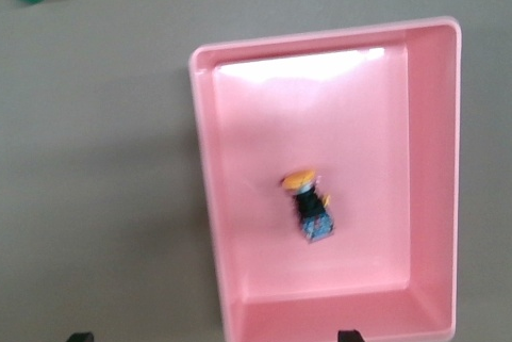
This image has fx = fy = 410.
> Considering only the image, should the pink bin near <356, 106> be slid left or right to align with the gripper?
Left.
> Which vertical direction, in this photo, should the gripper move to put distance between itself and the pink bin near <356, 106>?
Down.
